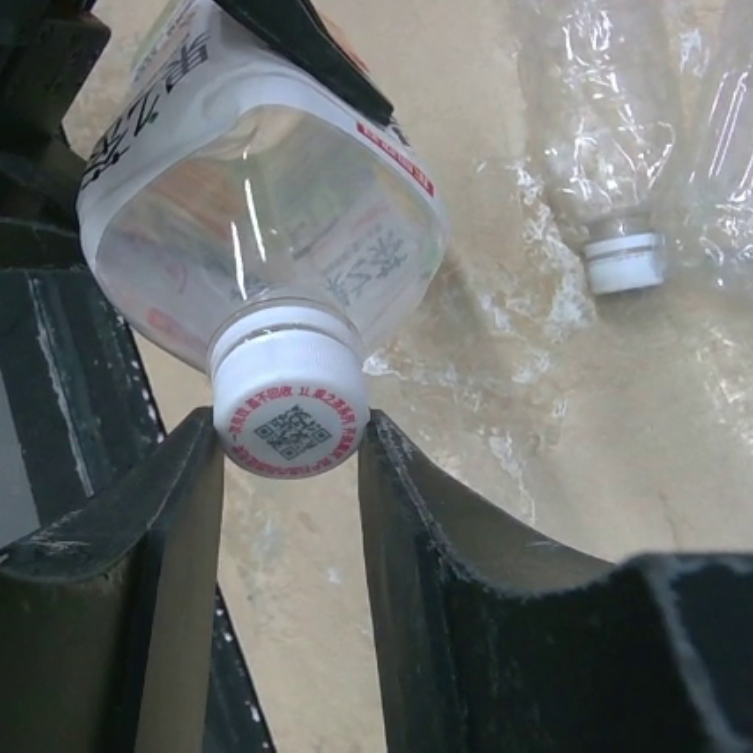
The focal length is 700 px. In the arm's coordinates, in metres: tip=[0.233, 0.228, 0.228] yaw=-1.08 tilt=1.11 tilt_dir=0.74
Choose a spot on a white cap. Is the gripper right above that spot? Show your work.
White cap: pixel (288, 365)
Where the gripper would land: (494, 444)
Offset right in the image ≈ 0.012 m (as if seen from straight overhead; perspective puts the point's pixel left of the landing spot)
Offset up in the image ≈ 0.008 m
Image right, in the arm's axes = (cos(yaw), sin(yaw)) = (cos(-1.08), sin(-1.08)) = (0.471, -0.882)
Image up, in the arm's axes = (-sin(yaw), cos(yaw)) = (0.882, 0.471)
Move = offset right × image right + offset up × image up = 0.012 × (0.471, -0.882) + 0.008 × (0.882, 0.471) = (0.013, -0.007) m
Goal = tip + move = (0.233, 0.228) + (0.013, -0.007) = (0.246, 0.221) m
Length of the move = √(0.013² + (-0.007)²) = 0.015 m
Lined up (within 0.02 m)? 0.015 < 0.02, so yes
